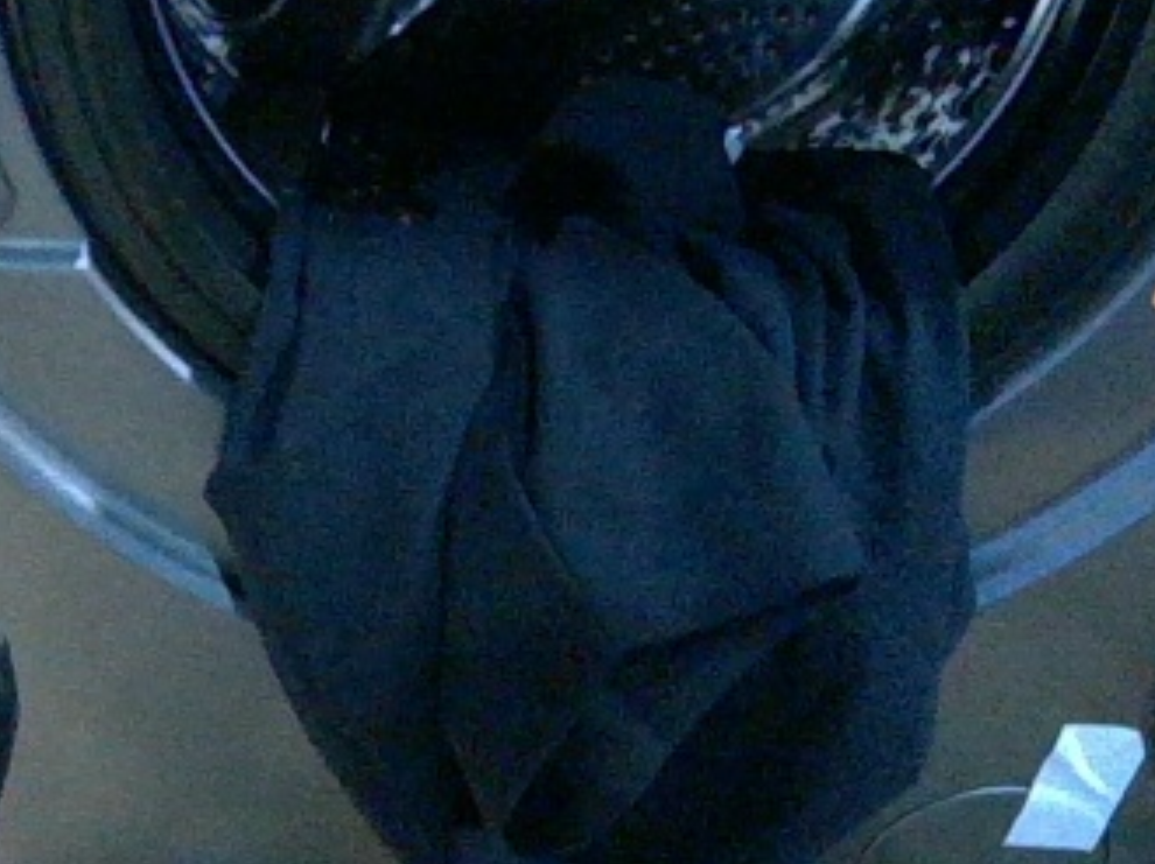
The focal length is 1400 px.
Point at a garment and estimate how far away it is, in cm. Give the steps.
Position in the image: (596, 505)
Opposite edges: (270, 661), (966, 395)
Size in pixels = √((966 - 270)² + (661 - 395)²) = 745 px
True size ≈ 24.2 cm
Depth = focal length × true size / size in pixels = 1400 × 24.2 / 745 = 45.5 cm
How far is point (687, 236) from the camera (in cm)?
47.9
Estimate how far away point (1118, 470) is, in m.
0.508
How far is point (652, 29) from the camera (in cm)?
77.6
